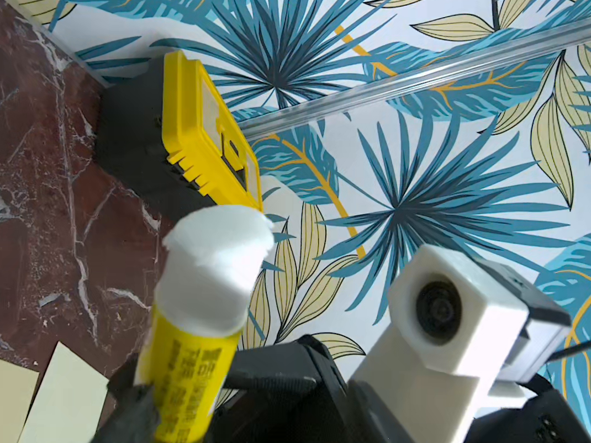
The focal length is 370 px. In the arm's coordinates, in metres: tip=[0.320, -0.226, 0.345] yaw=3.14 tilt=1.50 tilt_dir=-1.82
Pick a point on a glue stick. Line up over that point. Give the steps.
Glue stick: pixel (200, 301)
Where the gripper would land: (204, 404)
Gap right in the picture ≈ -0.027 m
Gap up in the picture ≈ 0.011 m
Picture right, in the arm's axes = (cos(yaw), sin(yaw)) = (cos(3.14), sin(3.14)) = (-1.000, 0.002)
Picture up, in the arm's axes = (-sin(yaw), cos(yaw)) = (-0.002, -1.000)
Move = gap right × picture right + gap up × picture up = -0.027 × (-1.000, 0.002) + 0.011 × (-0.002, -1.000) = (0.027, -0.011) m
Target = tip + move = (0.320, -0.226) + (0.027, -0.011) = (0.347, -0.237) m
Length of the move = √(0.027² + (-0.011)²) = 0.029 m
Already lined up (within 0.02 m)? 0.029 ≥ 0.02, so no
